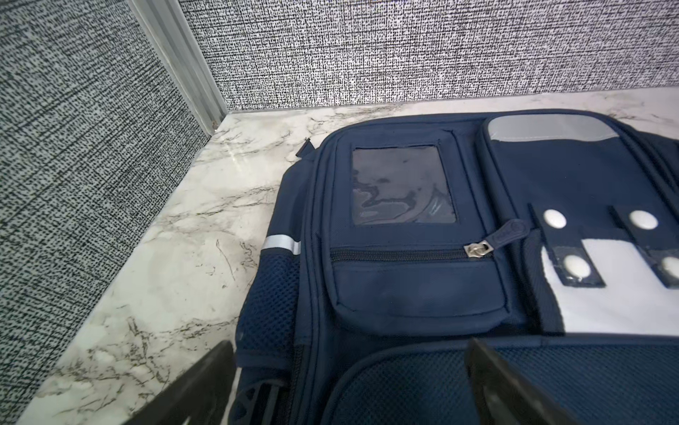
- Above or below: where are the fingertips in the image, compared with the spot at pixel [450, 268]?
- In the image, the fingertips are below the spot at pixel [450, 268].
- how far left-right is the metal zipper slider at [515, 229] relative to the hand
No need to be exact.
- Estimate: 115 millimetres right.
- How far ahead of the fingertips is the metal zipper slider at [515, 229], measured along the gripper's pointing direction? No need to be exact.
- About 74 millimetres along the axis.
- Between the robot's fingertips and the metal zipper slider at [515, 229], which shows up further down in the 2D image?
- The robot's fingertips are further down in the 2D image.
